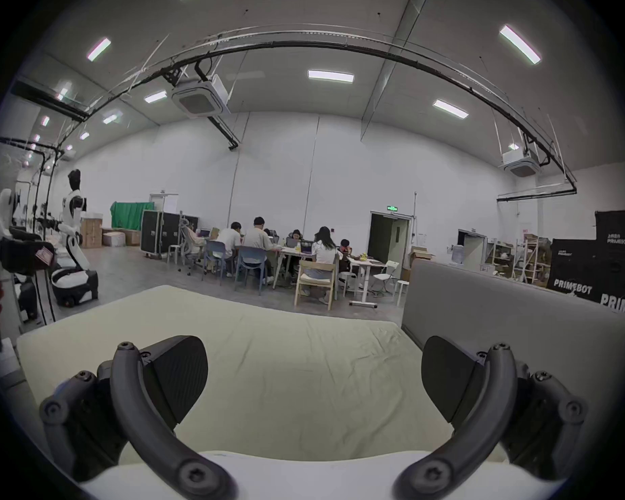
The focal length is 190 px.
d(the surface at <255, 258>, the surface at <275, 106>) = 5.80 meters.
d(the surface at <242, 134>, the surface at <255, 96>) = 1.49 meters.
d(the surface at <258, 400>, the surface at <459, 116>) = 7.75 meters.
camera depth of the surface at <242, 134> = 5.93 meters.
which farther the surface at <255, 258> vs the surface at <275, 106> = The surface at <275, 106>.
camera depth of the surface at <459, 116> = 4.03 meters.
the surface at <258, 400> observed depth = 0.51 meters.
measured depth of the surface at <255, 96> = 4.97 meters.
